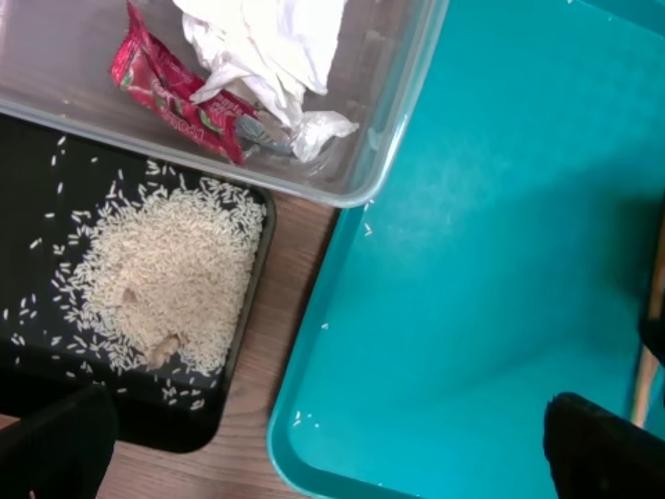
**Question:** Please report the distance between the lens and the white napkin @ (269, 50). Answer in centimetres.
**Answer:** Roughly 25.8 cm.

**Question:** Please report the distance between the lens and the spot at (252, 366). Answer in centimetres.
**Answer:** Roughly 32.8 cm.

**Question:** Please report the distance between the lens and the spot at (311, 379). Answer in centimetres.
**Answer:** Roughly 33.2 cm.

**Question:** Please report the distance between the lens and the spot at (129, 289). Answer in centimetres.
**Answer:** Roughly 31.3 cm.

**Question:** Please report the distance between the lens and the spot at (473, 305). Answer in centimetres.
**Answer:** Roughly 33.3 cm.

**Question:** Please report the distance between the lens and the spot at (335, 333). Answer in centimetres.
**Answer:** Roughly 32.9 cm.

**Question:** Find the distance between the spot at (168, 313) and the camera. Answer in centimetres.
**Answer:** Maybe 31.7 cm.

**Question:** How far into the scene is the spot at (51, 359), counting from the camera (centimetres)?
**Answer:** That's 31.7 cm.

